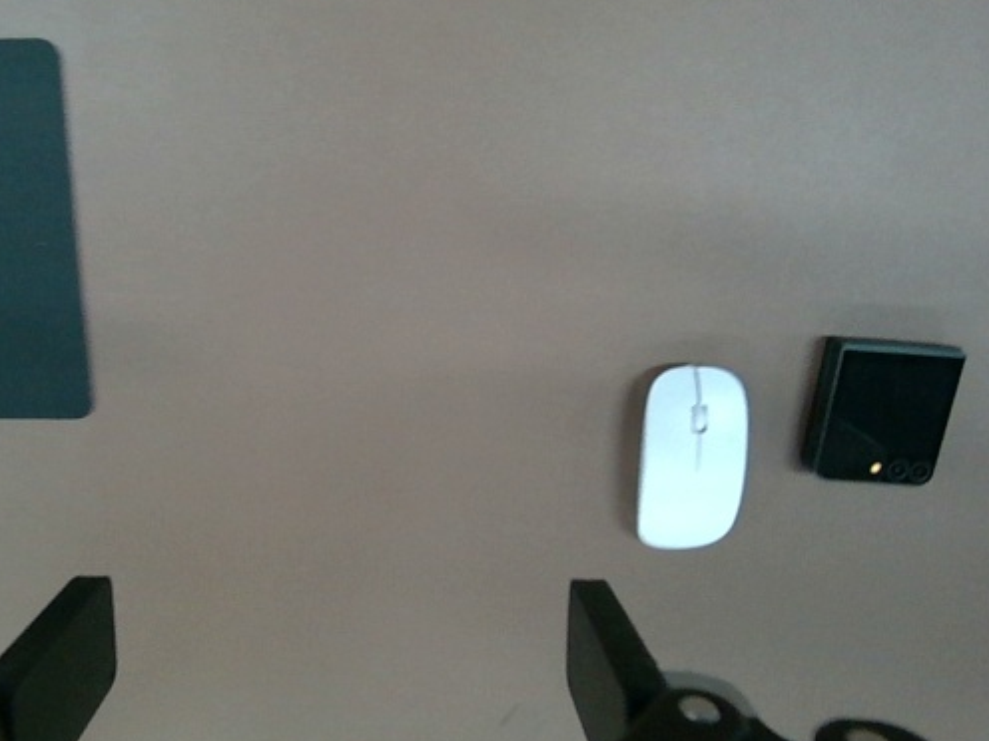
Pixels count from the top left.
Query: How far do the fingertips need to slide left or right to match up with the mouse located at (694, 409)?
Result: That's 18.0 cm to the right.
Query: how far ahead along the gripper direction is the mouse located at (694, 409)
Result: Looks like 26.6 cm.
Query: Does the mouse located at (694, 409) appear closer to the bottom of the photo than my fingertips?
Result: No.
